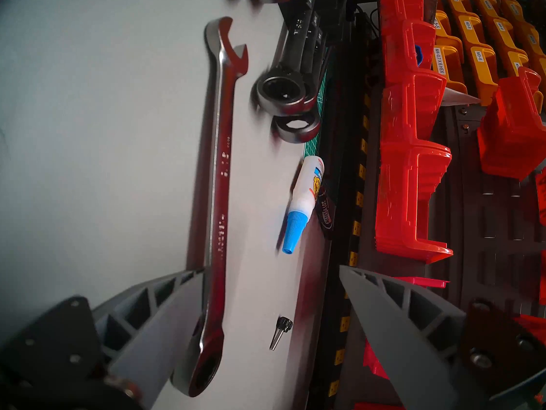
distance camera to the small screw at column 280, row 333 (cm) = 21.9
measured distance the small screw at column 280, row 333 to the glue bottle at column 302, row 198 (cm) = 13.0
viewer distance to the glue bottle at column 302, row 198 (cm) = 21.9
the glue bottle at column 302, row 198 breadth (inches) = 0.9
